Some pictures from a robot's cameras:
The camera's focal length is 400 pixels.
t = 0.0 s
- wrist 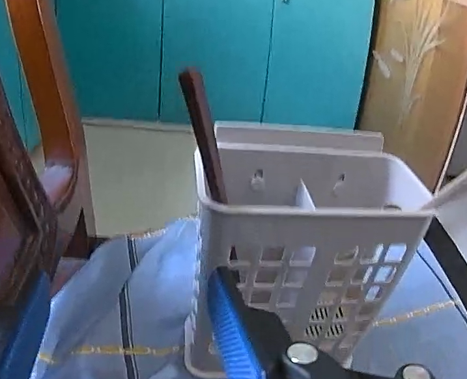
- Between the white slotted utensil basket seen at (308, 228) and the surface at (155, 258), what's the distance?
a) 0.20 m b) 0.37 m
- a) 0.20 m
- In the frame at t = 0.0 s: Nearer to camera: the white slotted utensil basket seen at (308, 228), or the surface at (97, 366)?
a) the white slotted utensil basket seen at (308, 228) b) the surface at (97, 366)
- a) the white slotted utensil basket seen at (308, 228)
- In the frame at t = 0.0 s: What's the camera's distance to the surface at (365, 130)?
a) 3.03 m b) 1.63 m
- b) 1.63 m
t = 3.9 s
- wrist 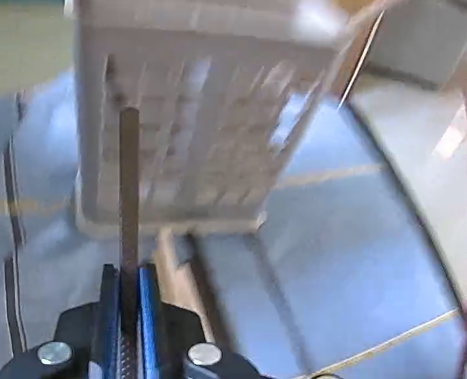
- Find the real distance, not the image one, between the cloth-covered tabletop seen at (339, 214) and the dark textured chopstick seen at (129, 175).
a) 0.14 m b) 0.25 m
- b) 0.25 m
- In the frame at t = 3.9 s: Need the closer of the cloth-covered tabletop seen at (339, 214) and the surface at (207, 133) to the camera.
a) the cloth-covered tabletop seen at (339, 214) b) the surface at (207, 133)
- b) the surface at (207, 133)
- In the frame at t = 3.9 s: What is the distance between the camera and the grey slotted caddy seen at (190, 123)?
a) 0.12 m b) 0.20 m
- b) 0.20 m
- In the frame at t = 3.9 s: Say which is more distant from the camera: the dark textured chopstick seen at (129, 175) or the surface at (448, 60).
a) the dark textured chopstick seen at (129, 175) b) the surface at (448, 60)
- b) the surface at (448, 60)
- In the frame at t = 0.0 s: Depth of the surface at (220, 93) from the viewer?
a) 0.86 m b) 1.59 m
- b) 1.59 m
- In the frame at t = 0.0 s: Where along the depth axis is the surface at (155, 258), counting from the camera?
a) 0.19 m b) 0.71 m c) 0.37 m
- c) 0.37 m
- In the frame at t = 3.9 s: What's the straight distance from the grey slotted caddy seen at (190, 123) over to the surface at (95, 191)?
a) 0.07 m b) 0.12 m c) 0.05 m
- a) 0.07 m
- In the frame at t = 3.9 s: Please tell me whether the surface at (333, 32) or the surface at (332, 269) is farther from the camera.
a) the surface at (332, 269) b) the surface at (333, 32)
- a) the surface at (332, 269)
